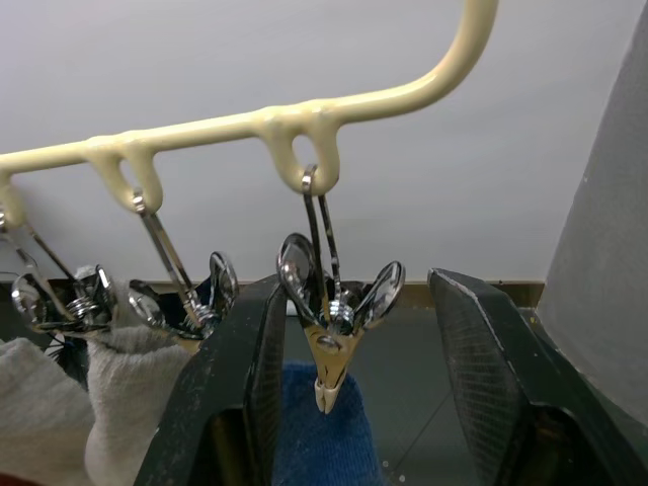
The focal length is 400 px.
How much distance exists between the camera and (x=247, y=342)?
0.230 feet

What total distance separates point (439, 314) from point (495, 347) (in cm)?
3.1

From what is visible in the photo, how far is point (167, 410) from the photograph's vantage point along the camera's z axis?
6.2cm

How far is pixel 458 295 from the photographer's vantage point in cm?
8.7

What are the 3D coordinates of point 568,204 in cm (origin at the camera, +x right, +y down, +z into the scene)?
(56.0, -8.3, 88.2)

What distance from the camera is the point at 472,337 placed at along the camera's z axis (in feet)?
0.257

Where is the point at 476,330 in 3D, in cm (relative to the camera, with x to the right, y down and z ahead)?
(3.0, 1.7, 7.6)

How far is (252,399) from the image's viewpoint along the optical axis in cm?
6.1

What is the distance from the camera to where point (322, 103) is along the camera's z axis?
10.0cm

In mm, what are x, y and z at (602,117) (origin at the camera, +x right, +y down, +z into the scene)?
(542, -237, 746)

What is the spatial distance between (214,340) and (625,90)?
0.878 m

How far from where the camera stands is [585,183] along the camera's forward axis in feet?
2.642

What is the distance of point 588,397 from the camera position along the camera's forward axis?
0.061 meters

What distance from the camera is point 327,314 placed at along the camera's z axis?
4.35 inches
